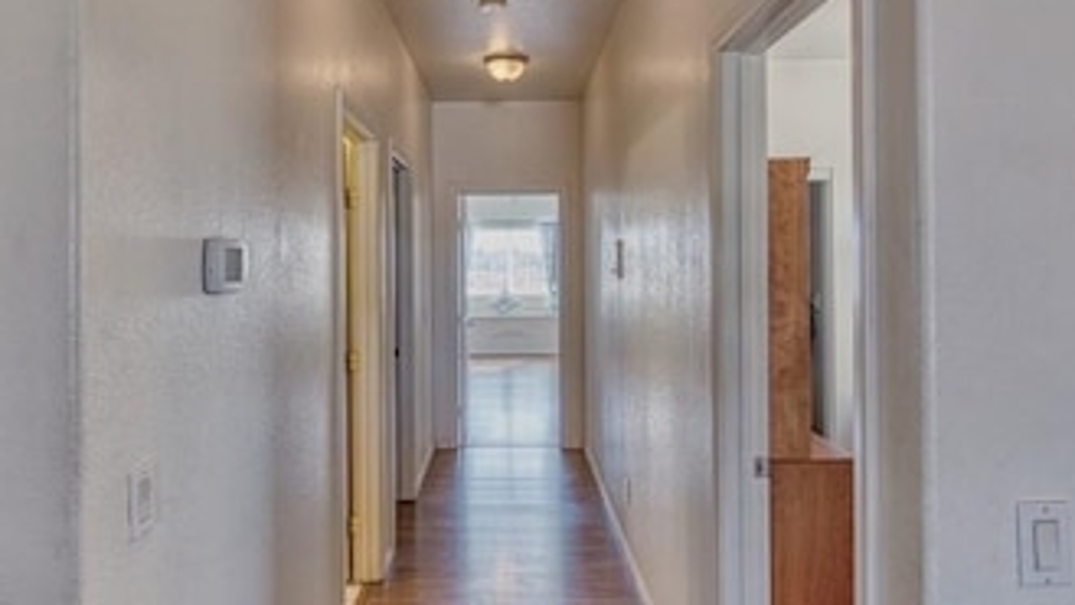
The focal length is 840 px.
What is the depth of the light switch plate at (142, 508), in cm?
137.8
